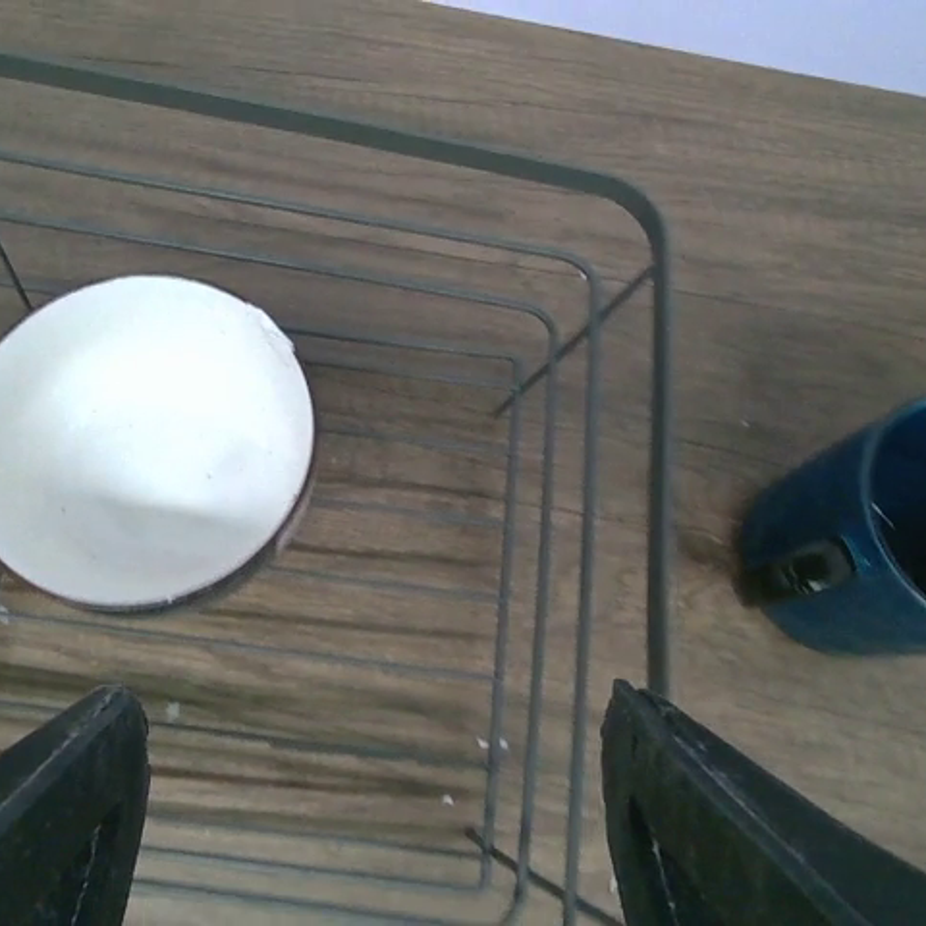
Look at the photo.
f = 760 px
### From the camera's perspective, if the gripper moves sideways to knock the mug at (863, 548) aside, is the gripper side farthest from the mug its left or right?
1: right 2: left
2: left

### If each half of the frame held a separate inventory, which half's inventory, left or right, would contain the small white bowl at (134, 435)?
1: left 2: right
1: left

